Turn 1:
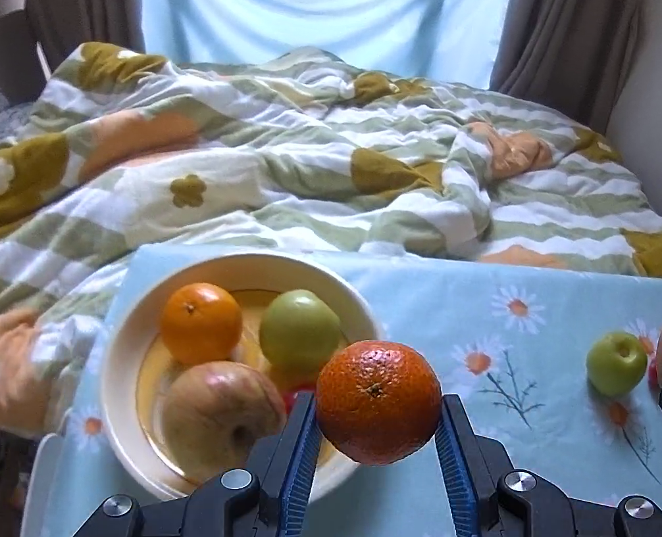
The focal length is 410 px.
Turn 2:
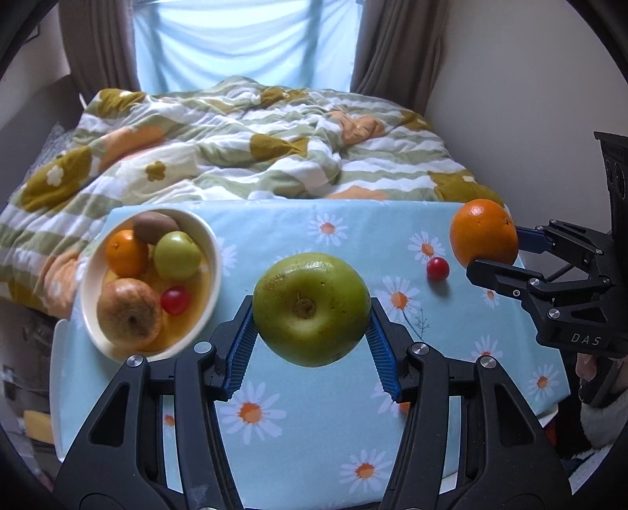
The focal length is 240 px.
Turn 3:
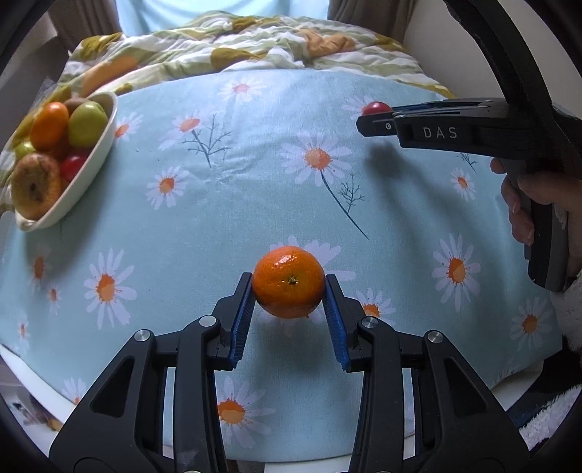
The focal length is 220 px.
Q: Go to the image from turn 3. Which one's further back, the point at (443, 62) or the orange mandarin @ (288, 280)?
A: the point at (443, 62)
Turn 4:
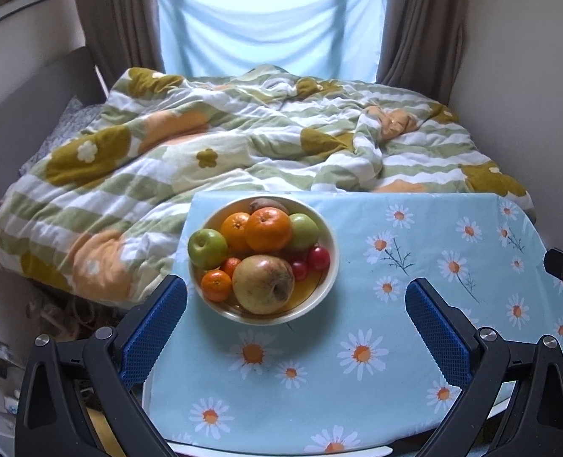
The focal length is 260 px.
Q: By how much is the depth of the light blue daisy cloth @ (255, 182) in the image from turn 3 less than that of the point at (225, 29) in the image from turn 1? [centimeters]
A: 110.3 cm
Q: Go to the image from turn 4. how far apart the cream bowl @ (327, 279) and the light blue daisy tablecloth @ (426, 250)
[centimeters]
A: 18.3 cm
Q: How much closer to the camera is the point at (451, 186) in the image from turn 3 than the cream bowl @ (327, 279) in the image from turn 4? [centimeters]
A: 13.8 cm
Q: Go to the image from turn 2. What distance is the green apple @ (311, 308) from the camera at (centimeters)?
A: 8.8 cm
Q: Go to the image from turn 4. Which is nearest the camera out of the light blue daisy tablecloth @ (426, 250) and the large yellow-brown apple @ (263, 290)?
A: the large yellow-brown apple
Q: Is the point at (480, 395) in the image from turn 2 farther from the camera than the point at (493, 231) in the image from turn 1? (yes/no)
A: no
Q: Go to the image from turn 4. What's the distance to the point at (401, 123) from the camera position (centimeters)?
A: 88.5 cm
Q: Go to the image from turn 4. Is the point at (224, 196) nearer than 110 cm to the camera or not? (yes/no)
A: yes
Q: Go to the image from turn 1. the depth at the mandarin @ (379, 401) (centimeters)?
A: 9.7 cm
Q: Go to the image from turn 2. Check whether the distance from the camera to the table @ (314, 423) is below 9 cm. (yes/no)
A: no
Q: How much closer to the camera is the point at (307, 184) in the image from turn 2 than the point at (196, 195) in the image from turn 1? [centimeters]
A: 11.9 cm
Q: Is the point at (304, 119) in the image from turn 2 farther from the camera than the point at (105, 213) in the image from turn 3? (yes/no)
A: yes
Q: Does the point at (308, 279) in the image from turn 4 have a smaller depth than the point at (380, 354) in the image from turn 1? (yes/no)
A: no
